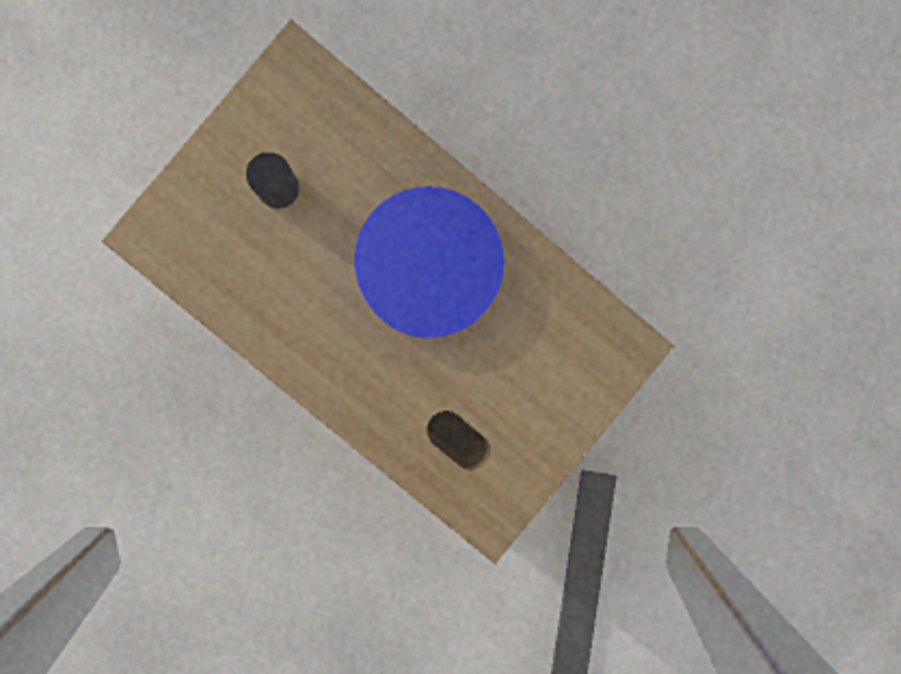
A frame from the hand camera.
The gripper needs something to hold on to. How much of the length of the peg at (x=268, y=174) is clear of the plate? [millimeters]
10 millimeters
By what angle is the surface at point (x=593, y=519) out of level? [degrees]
0°
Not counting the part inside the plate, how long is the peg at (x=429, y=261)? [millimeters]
6 millimeters
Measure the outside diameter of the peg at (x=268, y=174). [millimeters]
11 millimeters
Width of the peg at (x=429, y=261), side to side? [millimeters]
36 millimeters
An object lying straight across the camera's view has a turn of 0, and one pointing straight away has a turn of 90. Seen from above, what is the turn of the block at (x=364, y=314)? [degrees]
40°
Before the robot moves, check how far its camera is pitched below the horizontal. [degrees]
85°
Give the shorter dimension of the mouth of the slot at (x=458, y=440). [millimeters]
10 millimeters
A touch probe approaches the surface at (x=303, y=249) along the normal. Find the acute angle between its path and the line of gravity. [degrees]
0°
